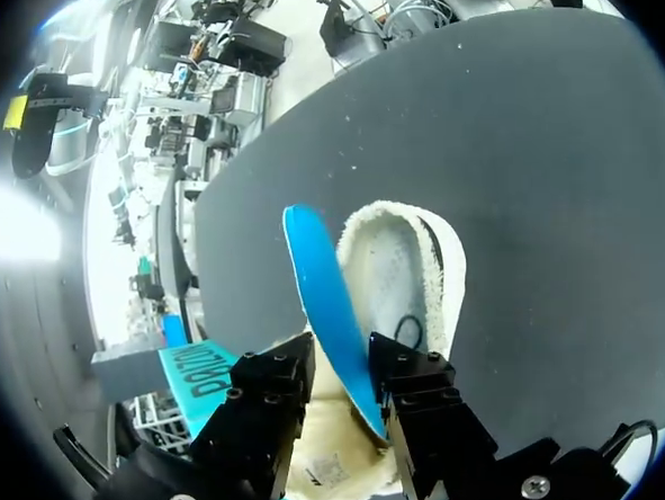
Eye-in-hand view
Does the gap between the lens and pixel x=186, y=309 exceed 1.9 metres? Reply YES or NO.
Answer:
NO
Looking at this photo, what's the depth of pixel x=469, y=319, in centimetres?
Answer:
Estimated at 13.6 centimetres.
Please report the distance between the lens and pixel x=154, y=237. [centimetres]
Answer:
I'd estimate 211.4 centimetres.
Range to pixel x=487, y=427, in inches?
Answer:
About 4.6 inches.
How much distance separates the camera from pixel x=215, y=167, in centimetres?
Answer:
Maybe 241.9 centimetres.
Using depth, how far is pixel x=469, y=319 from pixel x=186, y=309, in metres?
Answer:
I get 1.313 metres.
